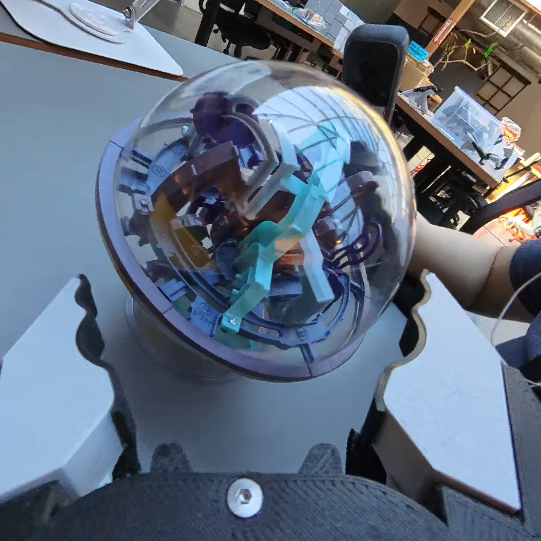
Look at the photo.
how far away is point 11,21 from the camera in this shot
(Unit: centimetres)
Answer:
Roughly 33.9 cm.
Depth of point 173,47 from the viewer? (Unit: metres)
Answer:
It's 0.563 m away.
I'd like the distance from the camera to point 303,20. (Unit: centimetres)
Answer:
It's about 250.4 cm away.
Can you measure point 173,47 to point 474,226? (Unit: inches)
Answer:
They're about 71.0 in apart.
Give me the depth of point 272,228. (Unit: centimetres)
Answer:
Estimated at 11.3 cm.
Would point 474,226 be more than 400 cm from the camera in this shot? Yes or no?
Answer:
no
